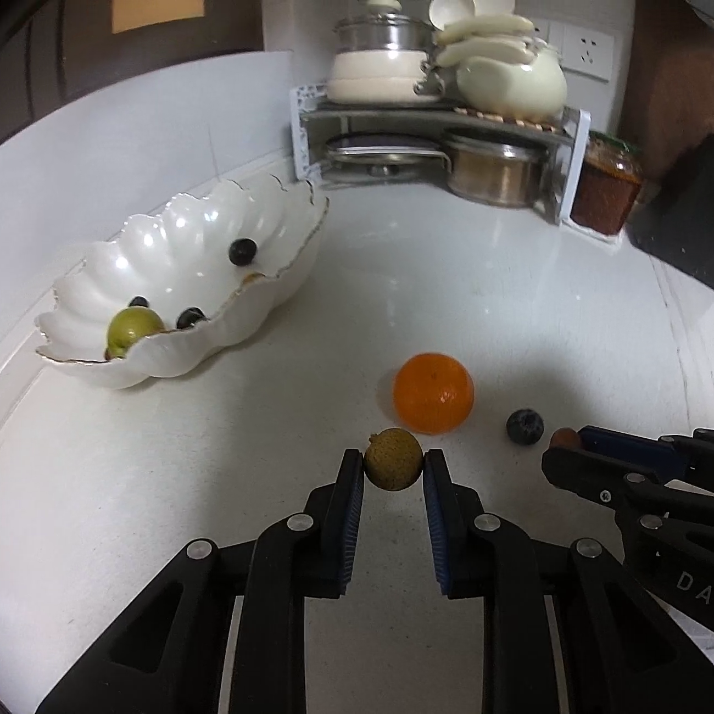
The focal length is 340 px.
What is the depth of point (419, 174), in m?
0.51
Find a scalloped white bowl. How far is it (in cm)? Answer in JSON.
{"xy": [172, 258], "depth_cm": 30.5}
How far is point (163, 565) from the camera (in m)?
0.13
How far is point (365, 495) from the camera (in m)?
0.17
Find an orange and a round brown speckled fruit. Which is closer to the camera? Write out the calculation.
Orange: pixel (431, 388), depth ≈ 17.2 cm
Round brown speckled fruit: pixel (395, 457), depth ≈ 11.4 cm
Compare the depths: 11.4 < 17.2
Closer to the camera: round brown speckled fruit
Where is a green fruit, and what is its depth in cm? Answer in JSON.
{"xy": [132, 323], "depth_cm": 18.3}
